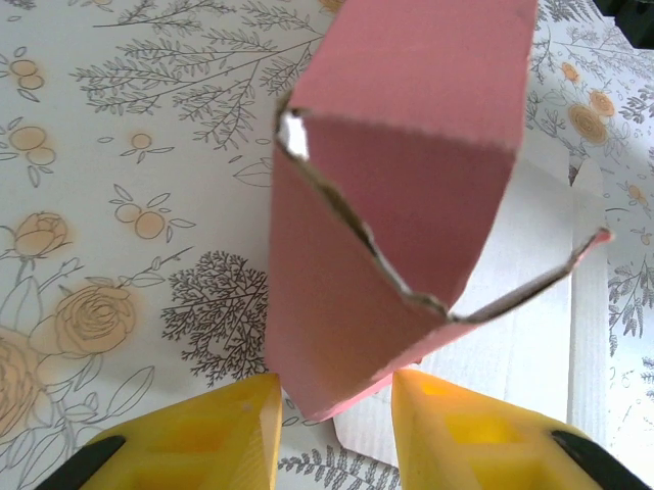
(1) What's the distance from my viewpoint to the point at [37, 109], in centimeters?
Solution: Its depth is about 17.1 centimeters.
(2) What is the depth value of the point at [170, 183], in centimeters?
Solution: Estimated at 17.9 centimeters.
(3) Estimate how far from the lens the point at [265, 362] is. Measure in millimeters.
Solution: Looks like 150 millimeters.
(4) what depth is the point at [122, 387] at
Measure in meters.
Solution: Roughly 0.144 meters from the viewpoint.
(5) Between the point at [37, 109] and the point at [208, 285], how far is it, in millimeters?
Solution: That's roughly 107 millimeters.
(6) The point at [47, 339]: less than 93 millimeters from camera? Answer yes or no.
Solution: no
